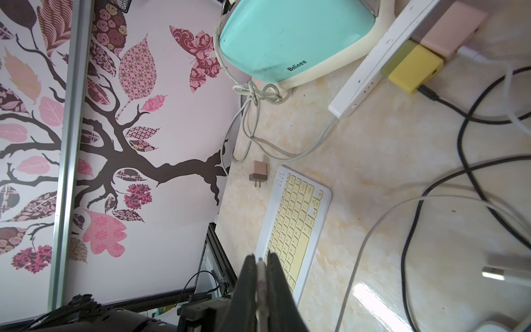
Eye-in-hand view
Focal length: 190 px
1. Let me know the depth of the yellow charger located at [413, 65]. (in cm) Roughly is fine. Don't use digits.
Twenty-two centimetres
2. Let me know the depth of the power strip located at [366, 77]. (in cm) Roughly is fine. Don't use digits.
Twenty-five centimetres
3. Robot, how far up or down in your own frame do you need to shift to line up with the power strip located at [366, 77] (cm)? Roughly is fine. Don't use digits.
Up: seven centimetres
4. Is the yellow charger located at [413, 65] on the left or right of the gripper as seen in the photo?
Right
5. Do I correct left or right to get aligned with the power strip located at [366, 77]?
Right
